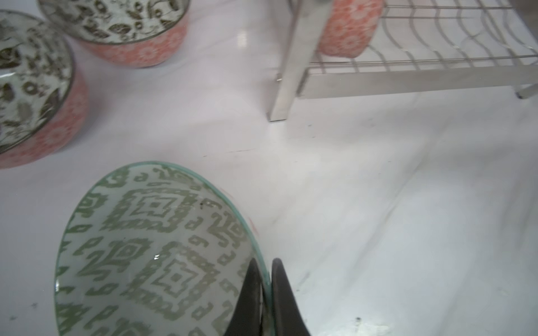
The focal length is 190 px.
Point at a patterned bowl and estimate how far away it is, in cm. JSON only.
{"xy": [43, 91], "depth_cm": 17.2}
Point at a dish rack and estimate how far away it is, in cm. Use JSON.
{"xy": [443, 44], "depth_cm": 28.5}
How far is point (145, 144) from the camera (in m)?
0.183
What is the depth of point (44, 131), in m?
0.126
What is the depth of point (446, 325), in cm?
17.3
